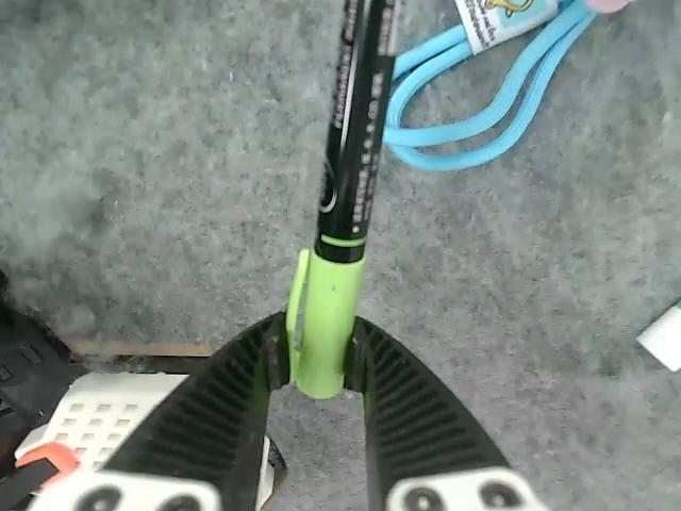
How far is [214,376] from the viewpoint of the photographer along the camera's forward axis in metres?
0.101

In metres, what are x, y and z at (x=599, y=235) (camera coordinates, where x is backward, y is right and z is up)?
(-0.202, 0.104, 0.008)

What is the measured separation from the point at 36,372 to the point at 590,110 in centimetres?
25.4

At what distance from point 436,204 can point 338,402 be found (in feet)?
0.338

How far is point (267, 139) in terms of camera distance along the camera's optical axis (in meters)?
0.182

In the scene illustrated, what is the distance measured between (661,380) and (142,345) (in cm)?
24.1

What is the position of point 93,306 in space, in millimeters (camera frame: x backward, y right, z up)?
(-203, -109, -21)

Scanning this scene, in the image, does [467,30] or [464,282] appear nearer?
[467,30]

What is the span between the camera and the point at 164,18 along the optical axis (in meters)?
0.167

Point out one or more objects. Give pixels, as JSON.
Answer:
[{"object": "lime-green cap", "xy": [330, 309]}]

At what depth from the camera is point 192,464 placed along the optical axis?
80mm

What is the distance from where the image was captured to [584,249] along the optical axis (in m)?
0.204

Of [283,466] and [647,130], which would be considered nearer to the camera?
[647,130]

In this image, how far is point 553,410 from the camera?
0.231 metres

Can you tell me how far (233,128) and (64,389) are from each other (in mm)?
140

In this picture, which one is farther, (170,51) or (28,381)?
(28,381)

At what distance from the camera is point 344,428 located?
23.0 centimetres

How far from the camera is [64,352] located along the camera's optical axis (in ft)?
0.687
